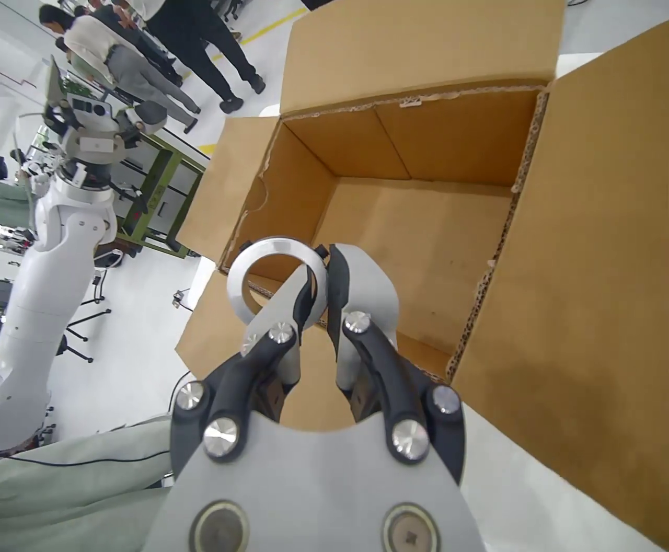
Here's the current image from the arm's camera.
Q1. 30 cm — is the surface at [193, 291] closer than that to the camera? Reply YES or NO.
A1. NO.

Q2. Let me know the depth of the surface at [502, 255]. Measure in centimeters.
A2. 15.7 cm.

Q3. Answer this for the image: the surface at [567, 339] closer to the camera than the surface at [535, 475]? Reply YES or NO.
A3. YES.

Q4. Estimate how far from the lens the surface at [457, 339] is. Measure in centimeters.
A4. 29.3 cm.

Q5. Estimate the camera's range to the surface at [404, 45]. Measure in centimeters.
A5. 22.1 cm.

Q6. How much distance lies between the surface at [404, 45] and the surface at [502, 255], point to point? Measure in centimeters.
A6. 21.6 cm.

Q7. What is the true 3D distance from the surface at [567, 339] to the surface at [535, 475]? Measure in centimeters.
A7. 23.7 cm.

